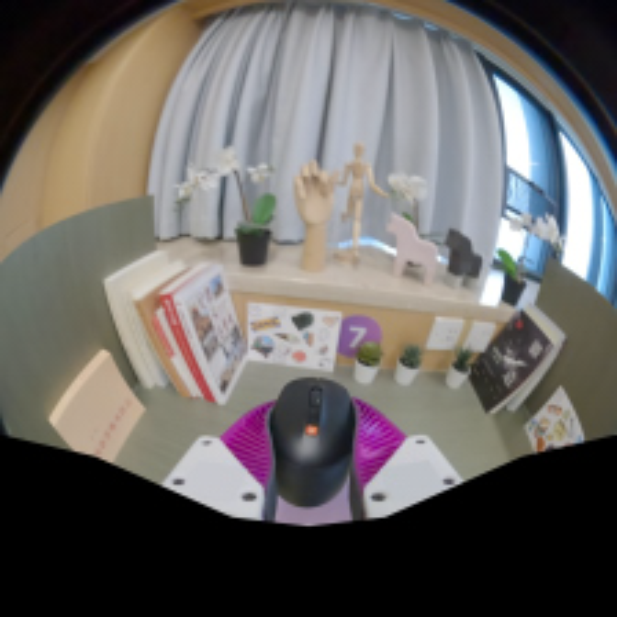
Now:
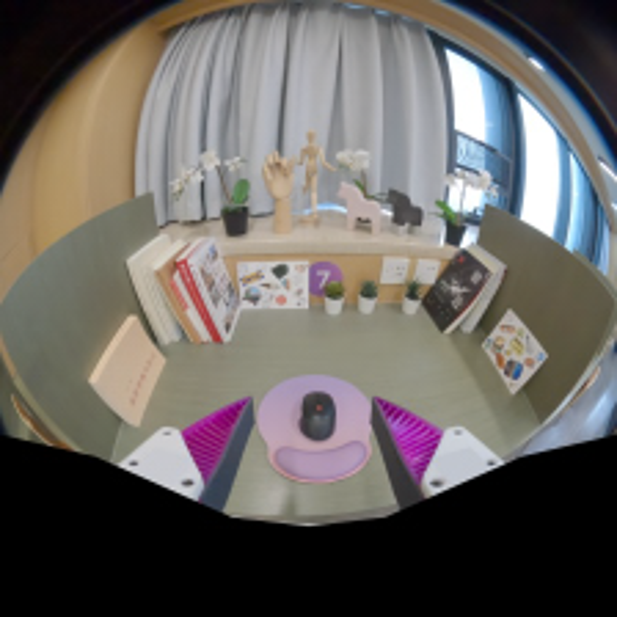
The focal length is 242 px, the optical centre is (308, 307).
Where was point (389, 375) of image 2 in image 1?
hidden
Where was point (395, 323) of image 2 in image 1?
[436, 400]
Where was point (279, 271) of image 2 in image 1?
[301, 320]
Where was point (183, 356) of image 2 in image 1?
[165, 410]
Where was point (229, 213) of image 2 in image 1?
[245, 235]
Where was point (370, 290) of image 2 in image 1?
[413, 358]
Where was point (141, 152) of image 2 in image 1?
[159, 150]
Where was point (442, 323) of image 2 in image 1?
[488, 401]
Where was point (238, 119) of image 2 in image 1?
[272, 125]
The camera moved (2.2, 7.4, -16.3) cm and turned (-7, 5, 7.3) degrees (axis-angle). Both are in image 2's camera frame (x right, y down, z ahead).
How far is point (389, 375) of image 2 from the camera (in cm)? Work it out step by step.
In image 1: hidden, so can't triangulate
Depth ≈ 53.3 cm
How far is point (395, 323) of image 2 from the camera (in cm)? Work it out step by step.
In image 1: (436, 400)
Lens distortion: too large to triangulate
Depth ≈ 69.8 cm
